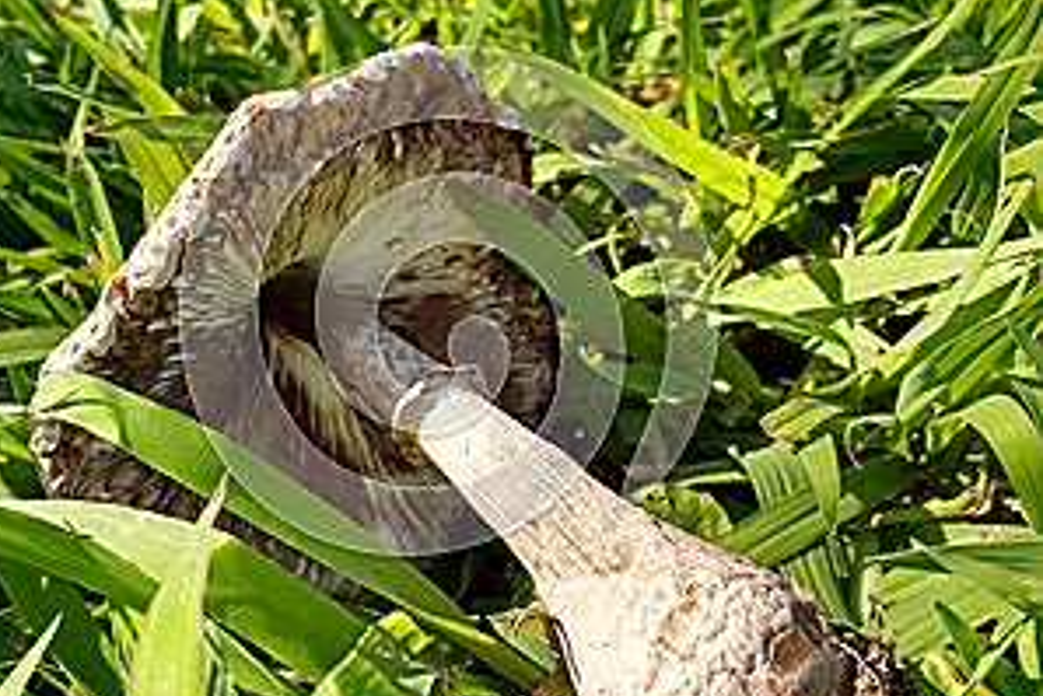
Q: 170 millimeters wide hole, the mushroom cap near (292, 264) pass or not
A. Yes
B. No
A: A
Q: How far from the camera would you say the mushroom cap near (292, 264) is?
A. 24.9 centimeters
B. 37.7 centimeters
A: B
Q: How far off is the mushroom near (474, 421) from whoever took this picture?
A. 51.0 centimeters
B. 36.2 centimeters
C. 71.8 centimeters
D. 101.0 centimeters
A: B
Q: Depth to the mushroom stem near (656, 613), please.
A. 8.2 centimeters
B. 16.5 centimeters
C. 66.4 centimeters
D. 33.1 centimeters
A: D
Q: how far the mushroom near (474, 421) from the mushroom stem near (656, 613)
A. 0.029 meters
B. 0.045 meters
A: B
